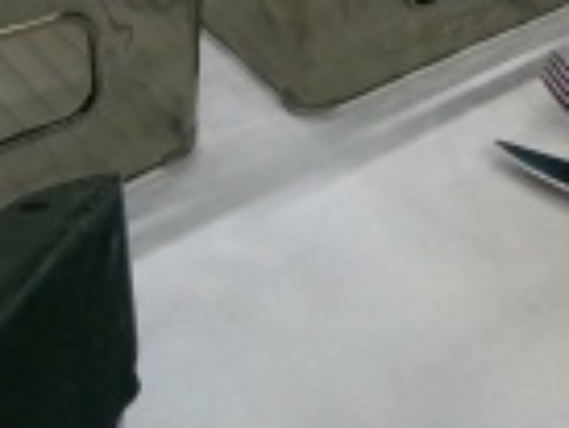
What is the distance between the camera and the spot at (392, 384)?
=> 21.6cm
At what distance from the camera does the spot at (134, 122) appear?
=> 24.2cm
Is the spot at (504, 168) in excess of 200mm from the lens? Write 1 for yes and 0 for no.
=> 1
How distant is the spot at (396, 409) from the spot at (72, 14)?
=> 11.6cm
